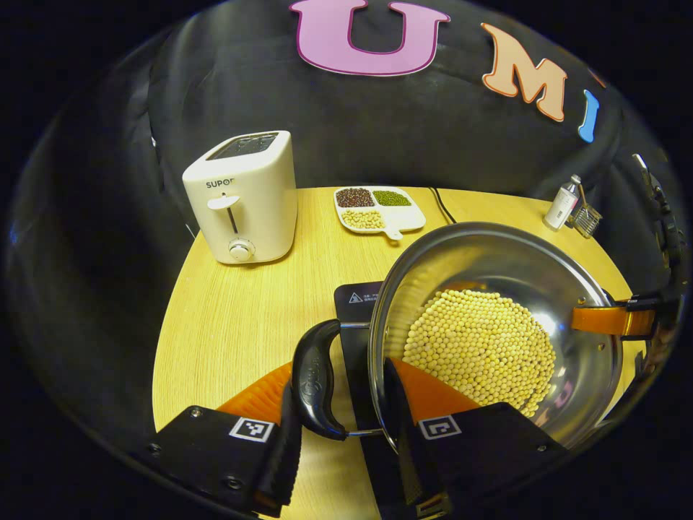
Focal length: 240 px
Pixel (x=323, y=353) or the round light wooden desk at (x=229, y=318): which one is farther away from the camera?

The round light wooden desk at (x=229, y=318)

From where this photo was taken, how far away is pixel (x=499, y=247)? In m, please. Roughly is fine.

0.20 m

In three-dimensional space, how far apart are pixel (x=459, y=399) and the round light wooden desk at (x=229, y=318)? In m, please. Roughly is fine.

0.26 m

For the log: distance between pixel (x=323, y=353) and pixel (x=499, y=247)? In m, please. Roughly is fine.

0.20 m

